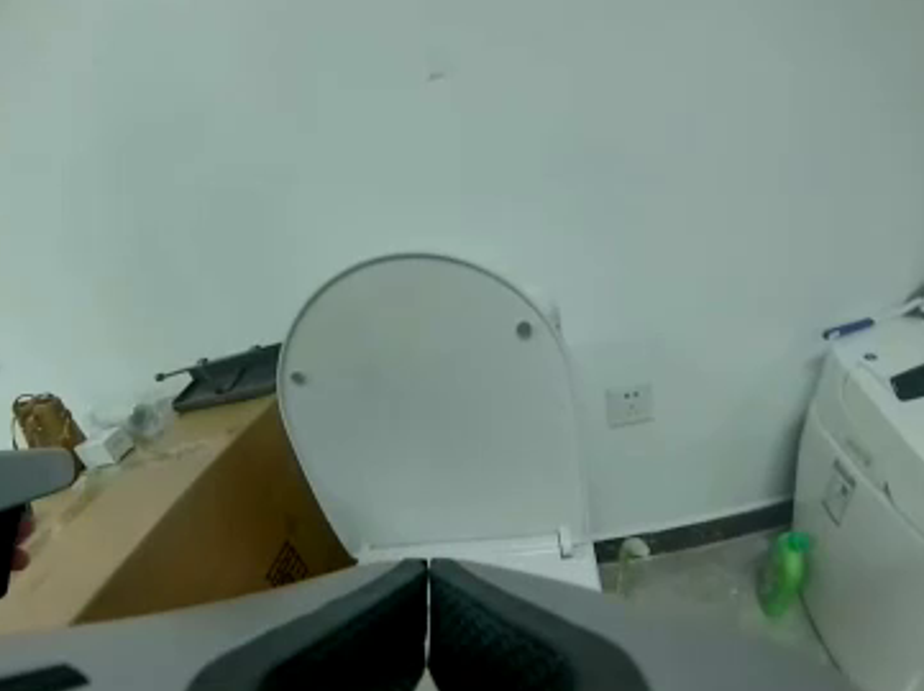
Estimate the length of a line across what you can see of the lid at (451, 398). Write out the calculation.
Actual size ≈ 35.3 cm
Edge pixels: (283, 412), (569, 389)
Size in the image = √((569 - 283)² + (412 - 389)²) = 287 px
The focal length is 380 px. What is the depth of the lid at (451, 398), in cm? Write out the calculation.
Distance from the camera = focal length × actual size / size in the image = 380 × 35.3 / 287 = 46.7 cm
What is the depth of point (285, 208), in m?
0.609
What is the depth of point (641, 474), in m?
0.713
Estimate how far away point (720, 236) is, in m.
0.511
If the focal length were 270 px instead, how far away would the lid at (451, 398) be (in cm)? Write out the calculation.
Distance from the camera = focal length × actual size / size in the image = 270 × 35.3 / 287 = 33.2 cm
